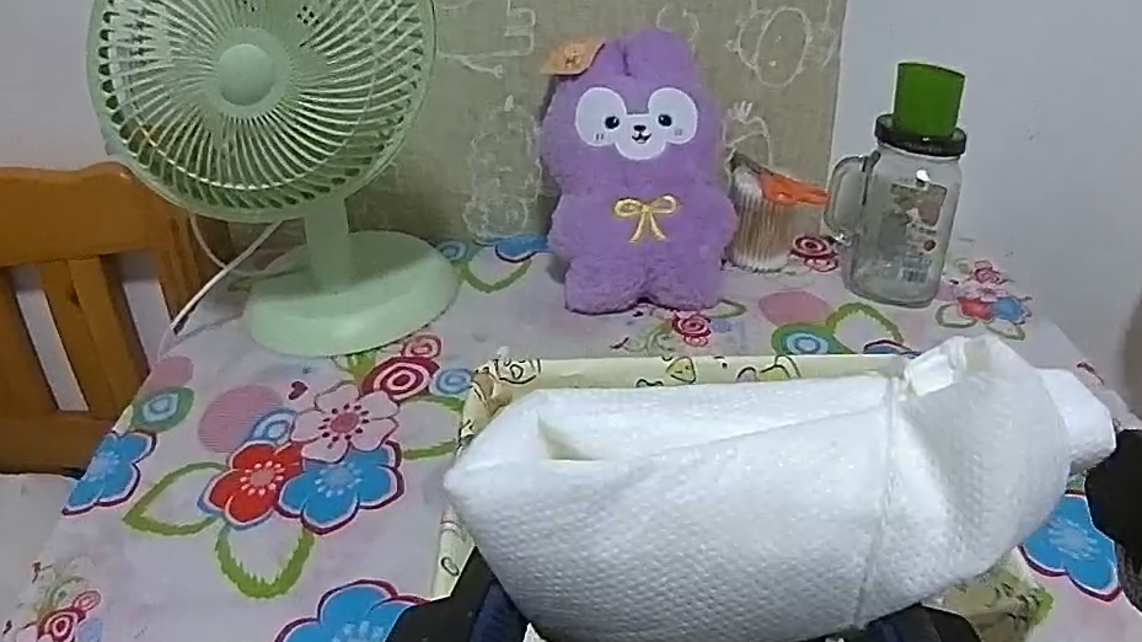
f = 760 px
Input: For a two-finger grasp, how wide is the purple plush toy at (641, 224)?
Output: 0.12 m
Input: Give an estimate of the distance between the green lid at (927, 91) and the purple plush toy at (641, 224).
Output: 0.23 m
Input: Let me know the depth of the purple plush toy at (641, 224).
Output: 0.54 m
